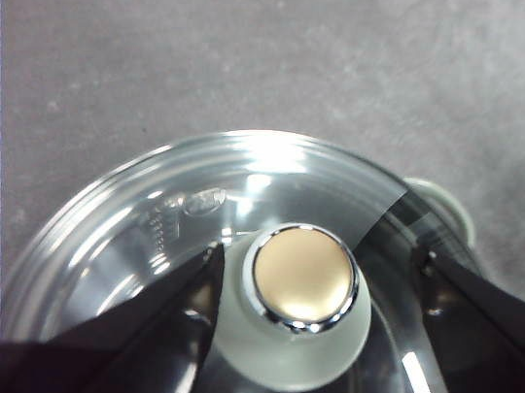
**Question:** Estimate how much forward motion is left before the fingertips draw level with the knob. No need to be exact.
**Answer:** approximately 3 centimetres

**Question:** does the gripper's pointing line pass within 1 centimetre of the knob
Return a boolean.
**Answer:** false

